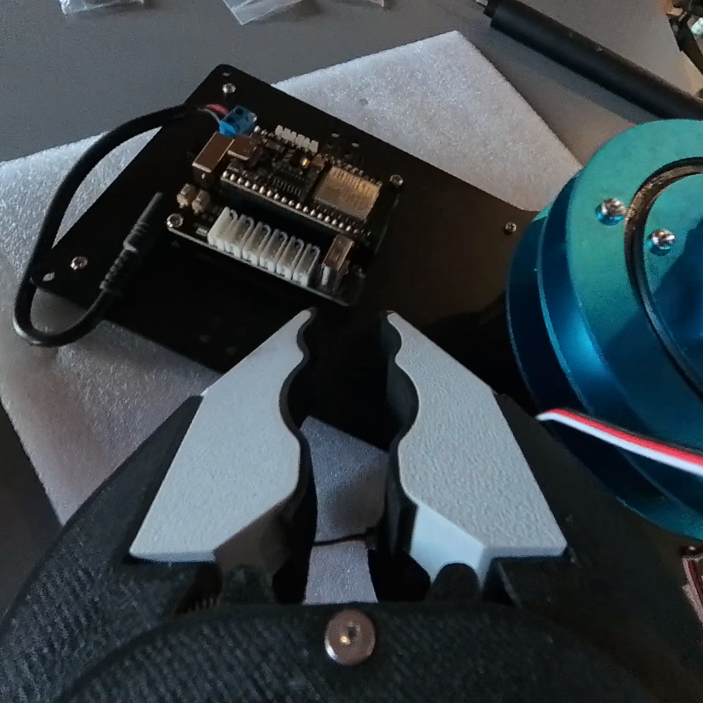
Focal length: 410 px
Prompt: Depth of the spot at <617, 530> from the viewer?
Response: 2.6 inches

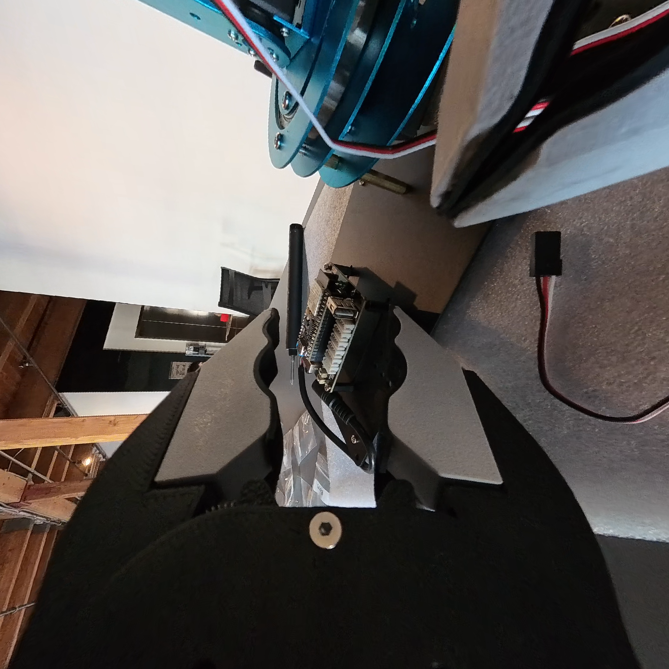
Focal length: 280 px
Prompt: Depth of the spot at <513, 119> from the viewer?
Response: 1.6 inches

